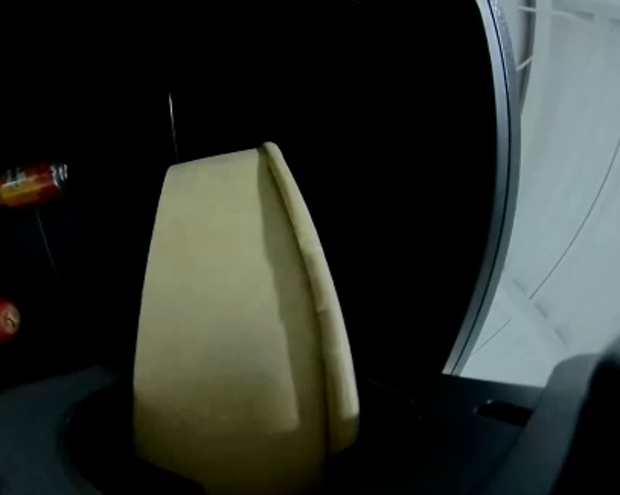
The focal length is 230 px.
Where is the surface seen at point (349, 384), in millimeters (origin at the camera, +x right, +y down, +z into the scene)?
(14, 44, 71)

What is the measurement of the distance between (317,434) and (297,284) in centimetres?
5.2

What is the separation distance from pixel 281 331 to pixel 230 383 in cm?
2.5

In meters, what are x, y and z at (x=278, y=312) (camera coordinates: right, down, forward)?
(-0.011, 0.024, 0.081)

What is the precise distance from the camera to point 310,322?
81mm

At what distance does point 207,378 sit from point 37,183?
0.294 meters

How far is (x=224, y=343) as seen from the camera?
0.244 feet

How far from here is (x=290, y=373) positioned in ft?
0.239

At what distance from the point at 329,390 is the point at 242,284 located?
0.159 feet

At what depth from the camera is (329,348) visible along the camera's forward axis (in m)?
0.075

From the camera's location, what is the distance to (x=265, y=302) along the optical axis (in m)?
0.083

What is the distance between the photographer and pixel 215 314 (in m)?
0.079

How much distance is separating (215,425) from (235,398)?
13 mm

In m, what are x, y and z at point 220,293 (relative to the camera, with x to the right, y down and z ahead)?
(-0.034, 0.018, 0.082)

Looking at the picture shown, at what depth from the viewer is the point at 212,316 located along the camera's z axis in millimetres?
78

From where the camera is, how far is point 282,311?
8.2cm

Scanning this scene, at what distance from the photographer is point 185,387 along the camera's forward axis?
0.066 metres
